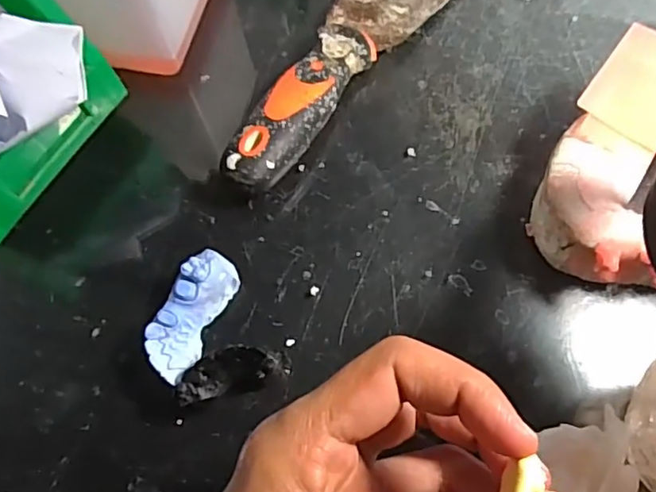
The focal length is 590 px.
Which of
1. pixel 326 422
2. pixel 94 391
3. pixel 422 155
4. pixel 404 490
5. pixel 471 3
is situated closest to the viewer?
pixel 326 422

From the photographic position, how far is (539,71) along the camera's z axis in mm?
333

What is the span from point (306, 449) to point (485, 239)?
6.83 inches

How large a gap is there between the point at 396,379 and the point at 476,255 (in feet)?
0.474

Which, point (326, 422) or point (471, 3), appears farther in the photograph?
point (471, 3)

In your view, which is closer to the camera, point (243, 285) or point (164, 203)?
point (243, 285)

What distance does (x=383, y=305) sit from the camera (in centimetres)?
28.2

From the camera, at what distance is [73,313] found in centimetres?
29.6

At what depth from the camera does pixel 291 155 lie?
0.301m

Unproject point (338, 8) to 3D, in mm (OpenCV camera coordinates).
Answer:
(9, -134, 352)

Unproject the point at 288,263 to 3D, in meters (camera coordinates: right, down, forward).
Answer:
(-0.018, 0.010, 0.296)

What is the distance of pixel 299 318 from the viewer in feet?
0.929

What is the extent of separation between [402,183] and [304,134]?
0.056 meters

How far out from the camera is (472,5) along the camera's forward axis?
14.05 inches

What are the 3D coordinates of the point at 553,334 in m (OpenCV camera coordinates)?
(0.109, 0.042, 0.267)

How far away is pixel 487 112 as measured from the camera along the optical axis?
32.5cm

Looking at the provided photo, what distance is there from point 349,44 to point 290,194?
8.8cm

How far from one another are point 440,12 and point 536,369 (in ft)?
0.709

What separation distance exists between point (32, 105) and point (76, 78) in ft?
0.072

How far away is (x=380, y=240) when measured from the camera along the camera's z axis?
296 mm

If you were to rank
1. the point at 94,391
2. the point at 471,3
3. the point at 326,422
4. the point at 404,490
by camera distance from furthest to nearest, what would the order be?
the point at 471,3 → the point at 94,391 → the point at 404,490 → the point at 326,422

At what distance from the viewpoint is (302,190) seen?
1.028 ft

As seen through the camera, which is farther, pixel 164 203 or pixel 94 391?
pixel 164 203
